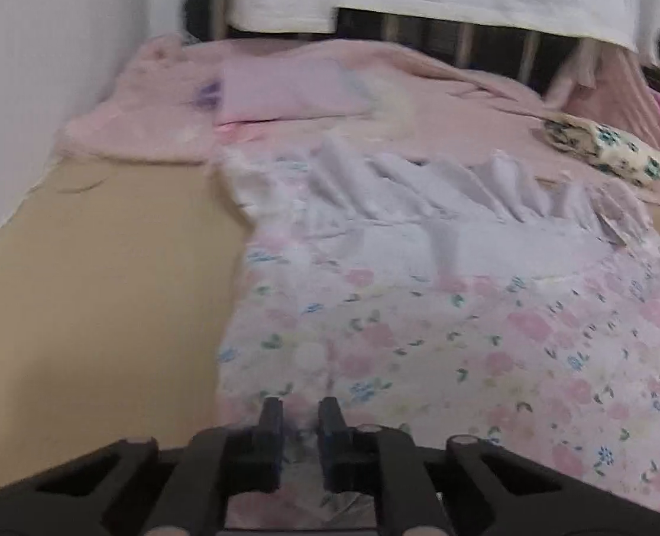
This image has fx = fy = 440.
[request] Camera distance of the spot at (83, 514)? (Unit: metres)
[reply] 0.055 metres.
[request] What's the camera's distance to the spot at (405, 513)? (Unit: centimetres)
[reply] 6.4 centimetres.
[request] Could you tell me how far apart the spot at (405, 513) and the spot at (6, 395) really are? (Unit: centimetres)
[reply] 17.9 centimetres.
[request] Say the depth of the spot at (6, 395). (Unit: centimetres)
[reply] 15.0 centimetres.
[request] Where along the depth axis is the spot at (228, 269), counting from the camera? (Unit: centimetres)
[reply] 23.9 centimetres.
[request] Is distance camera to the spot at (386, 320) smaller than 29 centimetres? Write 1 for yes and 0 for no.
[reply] 1
